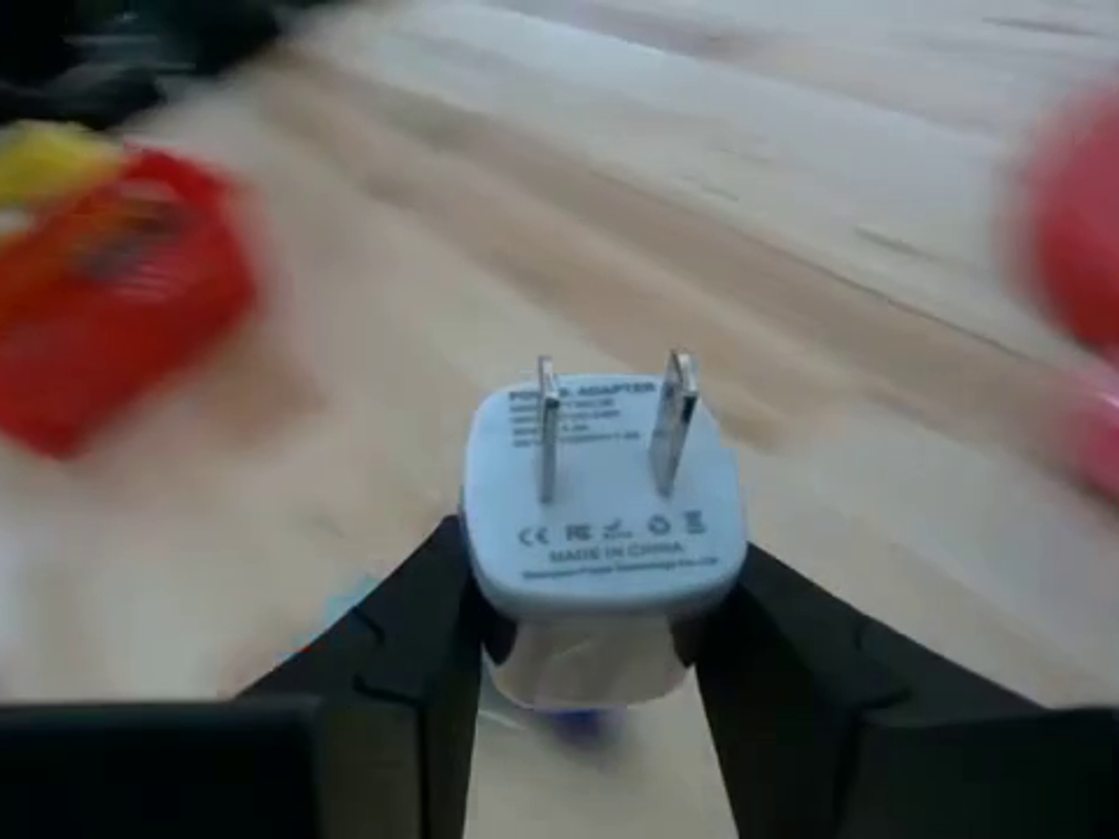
Quick check: how far is the white plug adapter located at [602, 525] from the prongs located at [672, 429] in cm?
-> 1.2 centimeters
Is the white plug adapter more than 5.3 centimeters in width?
(A) Yes
(B) No
-> (B) No
Need the white plug adapter's length.
(A) 1.0 centimeters
(B) 4.1 centimeters
(C) 8.5 centimeters
(D) 2.0 centimeters
-> (B) 4.1 centimeters
